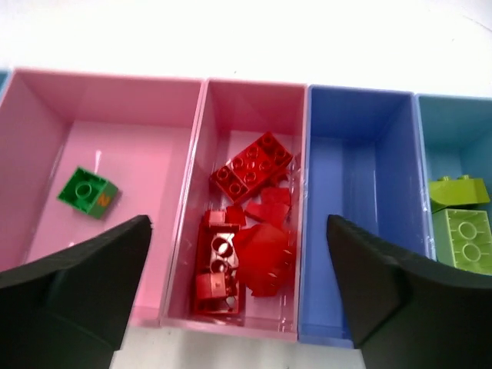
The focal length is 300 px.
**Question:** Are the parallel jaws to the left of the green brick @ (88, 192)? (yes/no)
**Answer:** no

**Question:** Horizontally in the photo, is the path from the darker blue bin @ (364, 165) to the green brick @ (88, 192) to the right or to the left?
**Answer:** left

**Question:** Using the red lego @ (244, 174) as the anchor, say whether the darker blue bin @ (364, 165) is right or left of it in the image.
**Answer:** right

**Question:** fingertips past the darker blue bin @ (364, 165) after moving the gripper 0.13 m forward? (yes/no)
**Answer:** yes

